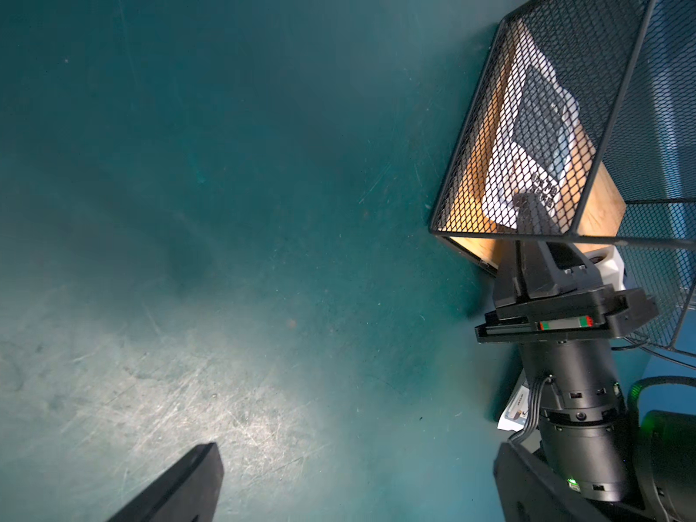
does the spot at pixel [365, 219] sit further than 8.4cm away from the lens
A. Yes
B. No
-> A
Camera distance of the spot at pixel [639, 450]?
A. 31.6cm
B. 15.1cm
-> B
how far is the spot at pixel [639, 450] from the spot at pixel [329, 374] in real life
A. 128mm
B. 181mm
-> B
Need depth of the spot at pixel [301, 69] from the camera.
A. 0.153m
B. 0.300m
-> A
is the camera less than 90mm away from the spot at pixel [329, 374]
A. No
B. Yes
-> A
